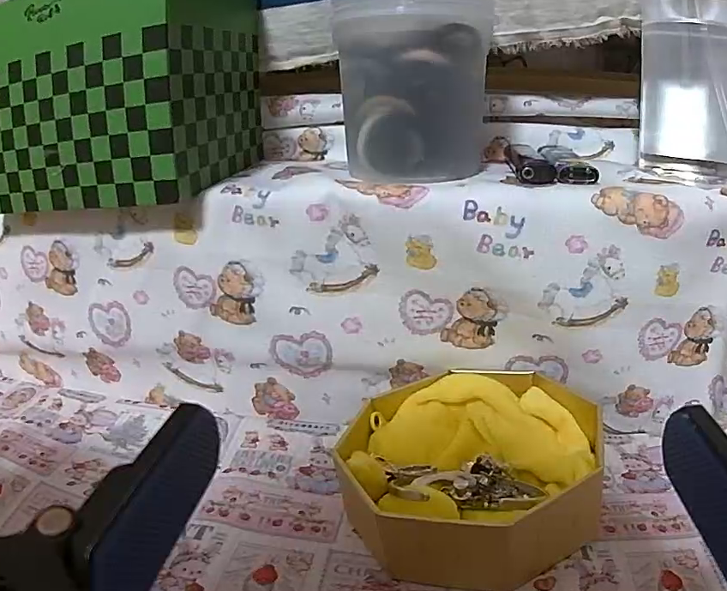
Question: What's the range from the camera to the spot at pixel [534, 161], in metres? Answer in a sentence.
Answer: Along the camera's viewing axis, the spot at pixel [534, 161] is 0.261 m out.

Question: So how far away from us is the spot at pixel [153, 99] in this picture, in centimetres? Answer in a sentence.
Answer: The camera sees the spot at pixel [153, 99] at a depth of 23.6 cm.

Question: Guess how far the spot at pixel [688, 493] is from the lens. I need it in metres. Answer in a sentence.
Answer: The distance between the lens and the spot at pixel [688, 493] is 0.083 m.

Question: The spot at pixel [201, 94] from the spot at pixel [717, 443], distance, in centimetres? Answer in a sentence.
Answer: The actual distance between the spot at pixel [201, 94] and the spot at pixel [717, 443] is close to 27.9 cm.

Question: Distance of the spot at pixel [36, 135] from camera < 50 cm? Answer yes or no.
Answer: yes

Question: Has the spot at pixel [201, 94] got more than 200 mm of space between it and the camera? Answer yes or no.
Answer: yes

